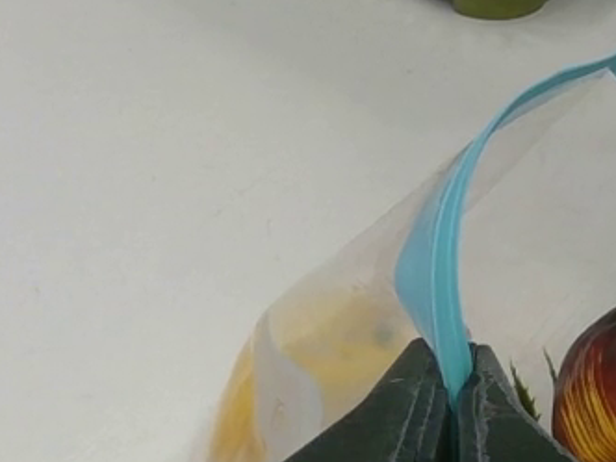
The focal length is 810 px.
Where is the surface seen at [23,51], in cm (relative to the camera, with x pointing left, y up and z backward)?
(17.0, 11.0, -54.8)

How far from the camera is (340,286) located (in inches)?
15.66

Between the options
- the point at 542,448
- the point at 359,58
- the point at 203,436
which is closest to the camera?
the point at 542,448

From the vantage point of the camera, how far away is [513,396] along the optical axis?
0.358 feet

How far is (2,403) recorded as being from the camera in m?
0.399

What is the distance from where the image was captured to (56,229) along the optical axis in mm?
461

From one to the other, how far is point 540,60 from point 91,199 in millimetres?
295

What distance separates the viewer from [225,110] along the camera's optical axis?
1.679 feet

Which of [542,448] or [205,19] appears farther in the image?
[205,19]

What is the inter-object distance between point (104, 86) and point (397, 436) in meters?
0.464

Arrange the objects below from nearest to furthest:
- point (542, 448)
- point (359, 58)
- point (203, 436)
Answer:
point (542, 448) < point (203, 436) < point (359, 58)

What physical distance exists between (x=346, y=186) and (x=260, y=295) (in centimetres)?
8.6

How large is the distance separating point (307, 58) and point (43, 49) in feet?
0.528

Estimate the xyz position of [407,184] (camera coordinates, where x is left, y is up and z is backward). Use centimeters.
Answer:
(-5.9, 2.7, -47.1)

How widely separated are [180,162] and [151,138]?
0.085 ft

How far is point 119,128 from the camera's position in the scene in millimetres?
505

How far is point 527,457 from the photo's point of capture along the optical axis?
0.282 ft

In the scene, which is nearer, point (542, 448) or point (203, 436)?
point (542, 448)

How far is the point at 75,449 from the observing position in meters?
0.382

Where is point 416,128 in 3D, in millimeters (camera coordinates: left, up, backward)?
(-68, 63, -497)

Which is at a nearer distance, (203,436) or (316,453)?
(316,453)

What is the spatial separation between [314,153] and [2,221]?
0.168 m

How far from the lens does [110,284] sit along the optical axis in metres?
0.437
